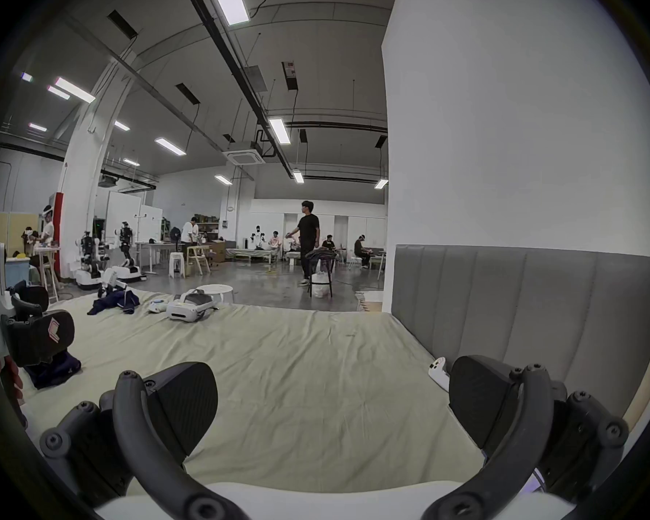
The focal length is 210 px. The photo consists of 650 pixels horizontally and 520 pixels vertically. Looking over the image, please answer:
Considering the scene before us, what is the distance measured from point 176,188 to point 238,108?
497.5cm

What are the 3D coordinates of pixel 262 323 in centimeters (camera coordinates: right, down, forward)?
(-27.9, 27.8, 86.2)

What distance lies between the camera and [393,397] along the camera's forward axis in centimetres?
41.2

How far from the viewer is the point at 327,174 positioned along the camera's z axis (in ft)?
27.121

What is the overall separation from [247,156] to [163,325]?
580.6cm

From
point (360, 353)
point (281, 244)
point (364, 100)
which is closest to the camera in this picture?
point (360, 353)

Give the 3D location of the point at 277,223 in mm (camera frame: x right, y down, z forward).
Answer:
(-1883, -1451, 7941)

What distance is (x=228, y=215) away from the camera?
25.642 feet

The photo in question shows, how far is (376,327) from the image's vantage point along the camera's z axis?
873 mm

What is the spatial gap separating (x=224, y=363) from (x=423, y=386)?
56.4 cm

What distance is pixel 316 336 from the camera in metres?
0.770

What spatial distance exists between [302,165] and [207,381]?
30.567 ft

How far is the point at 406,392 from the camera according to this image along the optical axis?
0.428 m

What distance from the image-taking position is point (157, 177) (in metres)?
7.366

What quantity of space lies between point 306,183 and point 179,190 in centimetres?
584.5

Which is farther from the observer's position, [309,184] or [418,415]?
[309,184]

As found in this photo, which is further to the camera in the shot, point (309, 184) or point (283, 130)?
point (309, 184)

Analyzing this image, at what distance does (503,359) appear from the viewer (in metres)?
0.288

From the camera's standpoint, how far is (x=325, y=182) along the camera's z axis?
8.121m

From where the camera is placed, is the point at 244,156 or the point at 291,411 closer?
the point at 291,411

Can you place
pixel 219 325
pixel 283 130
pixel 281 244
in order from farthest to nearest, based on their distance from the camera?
pixel 281 244 > pixel 283 130 > pixel 219 325

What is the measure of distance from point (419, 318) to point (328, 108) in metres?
6.644

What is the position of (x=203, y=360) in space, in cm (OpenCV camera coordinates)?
(-36.5, 29.9, 50.6)
